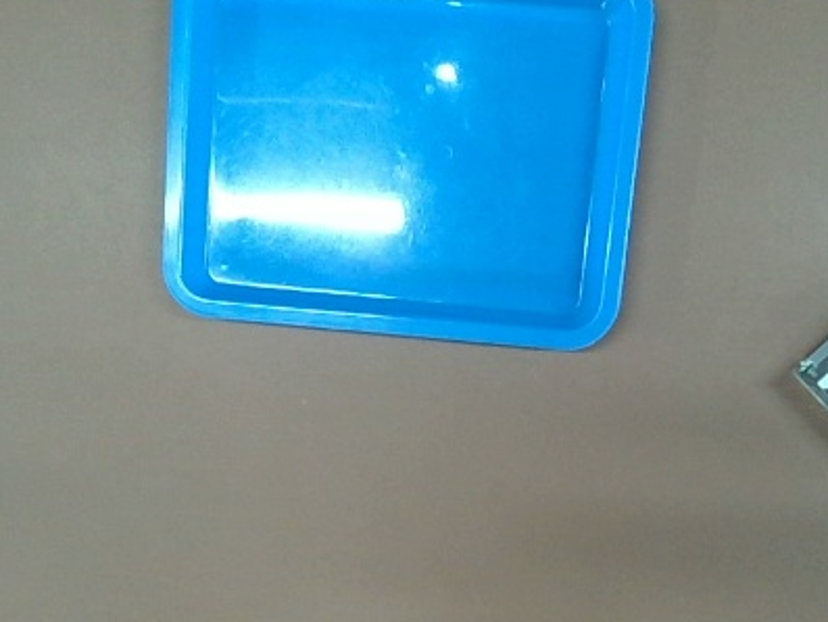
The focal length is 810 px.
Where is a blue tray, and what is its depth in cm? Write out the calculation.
Position in the image: (407, 122)
Edge pixels: (170, 123), (634, 158)
Size in pixels = √((634 - 170)² + (158 - 123)²) = 465 px
True size ≈ 33.1 cm
Distance = focal length × true size / size in pixels = 810 × 33.1 / 465 = 57.7 cm
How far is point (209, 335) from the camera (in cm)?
62.3
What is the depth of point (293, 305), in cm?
59.6
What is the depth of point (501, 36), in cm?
57.9
